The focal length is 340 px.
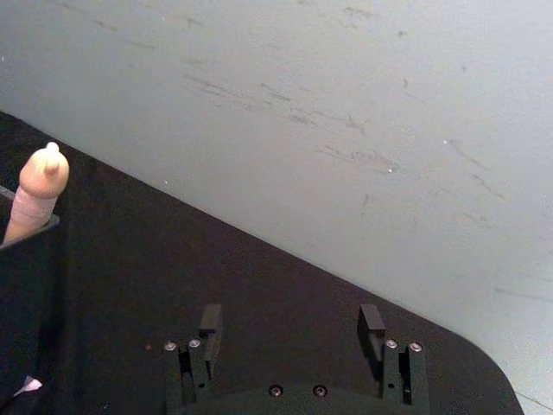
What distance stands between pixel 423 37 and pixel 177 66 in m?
0.277

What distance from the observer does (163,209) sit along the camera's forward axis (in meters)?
0.431

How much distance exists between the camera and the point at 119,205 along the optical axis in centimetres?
40.6

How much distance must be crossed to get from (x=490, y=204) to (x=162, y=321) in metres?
0.356

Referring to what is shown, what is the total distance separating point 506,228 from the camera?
1.223 feet

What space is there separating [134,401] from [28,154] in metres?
0.351

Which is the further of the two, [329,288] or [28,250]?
[329,288]

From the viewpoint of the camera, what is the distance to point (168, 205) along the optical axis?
1.452 feet

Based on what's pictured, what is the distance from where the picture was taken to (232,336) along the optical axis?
308mm

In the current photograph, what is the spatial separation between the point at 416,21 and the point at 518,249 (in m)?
0.269

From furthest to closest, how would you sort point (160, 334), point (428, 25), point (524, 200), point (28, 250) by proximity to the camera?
1. point (524, 200)
2. point (428, 25)
3. point (160, 334)
4. point (28, 250)

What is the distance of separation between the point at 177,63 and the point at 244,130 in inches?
4.51

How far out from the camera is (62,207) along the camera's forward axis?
0.367m

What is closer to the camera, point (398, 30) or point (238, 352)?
point (238, 352)

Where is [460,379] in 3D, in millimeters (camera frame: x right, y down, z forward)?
(197, 183, 359)

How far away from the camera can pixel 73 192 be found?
0.396m

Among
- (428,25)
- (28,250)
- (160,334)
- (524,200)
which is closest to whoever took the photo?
(28,250)

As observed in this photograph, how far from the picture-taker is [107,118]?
46.5 cm

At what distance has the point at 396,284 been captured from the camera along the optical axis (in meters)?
0.433

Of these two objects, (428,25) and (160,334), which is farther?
(428,25)

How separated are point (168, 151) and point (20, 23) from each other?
25.9cm

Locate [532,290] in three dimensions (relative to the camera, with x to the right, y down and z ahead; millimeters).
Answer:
(297, 96, 388)

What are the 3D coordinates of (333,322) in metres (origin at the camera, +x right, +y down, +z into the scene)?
(0.063, 0.124, 0.364)
